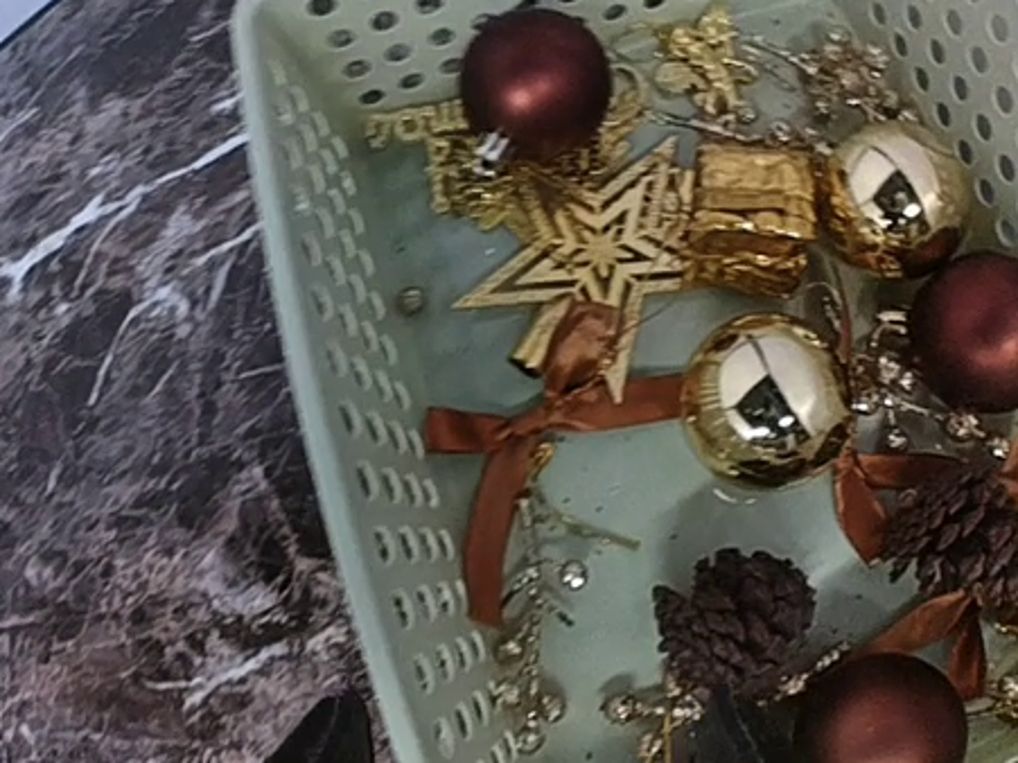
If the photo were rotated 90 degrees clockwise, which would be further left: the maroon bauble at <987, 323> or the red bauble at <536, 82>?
the maroon bauble

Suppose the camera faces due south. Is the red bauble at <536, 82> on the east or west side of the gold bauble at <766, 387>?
east

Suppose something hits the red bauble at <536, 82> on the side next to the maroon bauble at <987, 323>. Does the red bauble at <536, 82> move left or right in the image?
left

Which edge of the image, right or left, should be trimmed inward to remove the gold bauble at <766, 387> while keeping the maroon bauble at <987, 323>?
left

